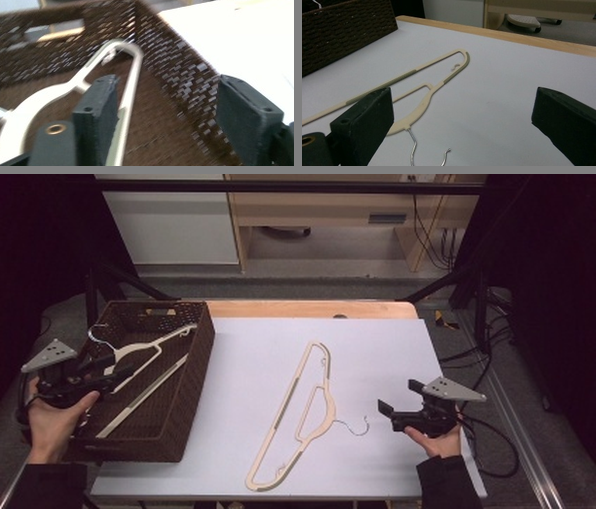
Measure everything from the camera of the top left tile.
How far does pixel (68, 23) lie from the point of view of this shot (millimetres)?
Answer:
Around 1500 mm
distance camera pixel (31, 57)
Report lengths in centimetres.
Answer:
Around 31.7 cm
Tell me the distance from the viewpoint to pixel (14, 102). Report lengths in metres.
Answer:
Around 0.307 m
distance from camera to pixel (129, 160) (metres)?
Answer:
Around 0.260 m
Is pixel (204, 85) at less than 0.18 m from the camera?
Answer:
No
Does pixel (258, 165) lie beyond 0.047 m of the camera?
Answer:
Yes
